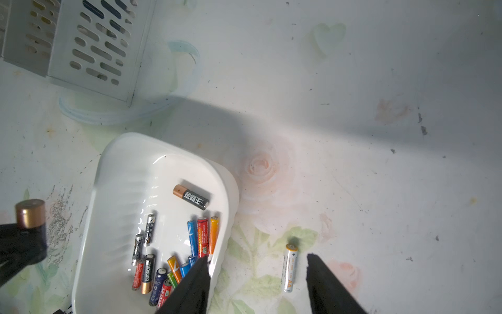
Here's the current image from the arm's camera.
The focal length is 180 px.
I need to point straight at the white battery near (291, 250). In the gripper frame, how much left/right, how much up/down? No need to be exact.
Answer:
right: 0.04 meters; down: 0.09 meters
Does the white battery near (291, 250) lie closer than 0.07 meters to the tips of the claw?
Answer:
no
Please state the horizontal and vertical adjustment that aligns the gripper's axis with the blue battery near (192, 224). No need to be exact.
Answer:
left: 0.08 meters; down: 0.09 meters
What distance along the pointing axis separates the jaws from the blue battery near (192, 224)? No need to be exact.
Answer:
approximately 0.11 meters
